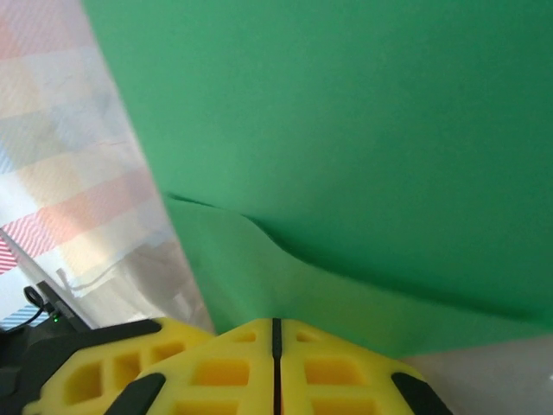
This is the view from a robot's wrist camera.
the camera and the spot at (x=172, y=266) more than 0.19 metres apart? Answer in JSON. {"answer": false}
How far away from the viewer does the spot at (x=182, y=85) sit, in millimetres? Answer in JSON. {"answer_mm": 75}
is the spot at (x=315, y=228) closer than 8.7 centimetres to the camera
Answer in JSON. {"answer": true}
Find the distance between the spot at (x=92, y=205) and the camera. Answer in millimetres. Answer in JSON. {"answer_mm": 161}
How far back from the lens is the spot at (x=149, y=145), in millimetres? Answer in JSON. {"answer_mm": 98}
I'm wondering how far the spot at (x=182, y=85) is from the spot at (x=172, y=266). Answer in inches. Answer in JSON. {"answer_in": 3.0}
